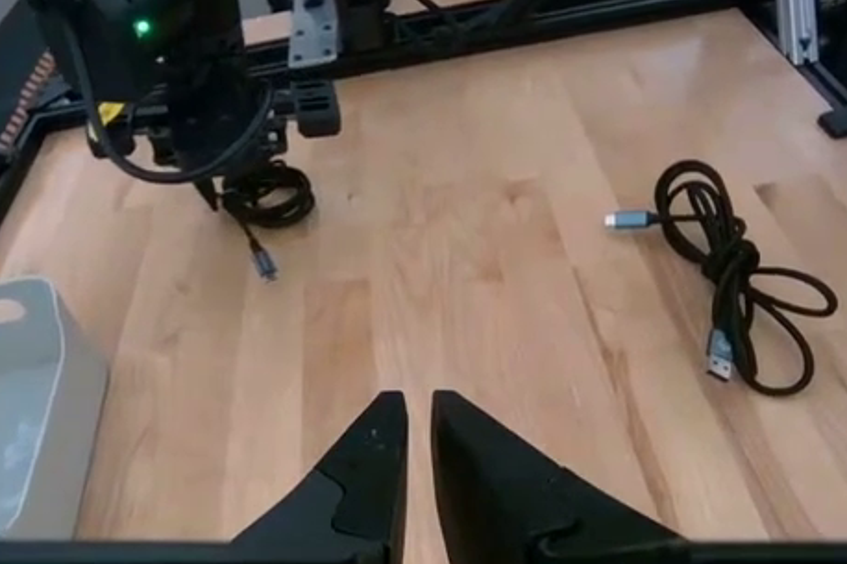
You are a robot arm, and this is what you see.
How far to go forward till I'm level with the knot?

approximately 25.2 centimeters

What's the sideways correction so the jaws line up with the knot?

right by 21.0 centimeters

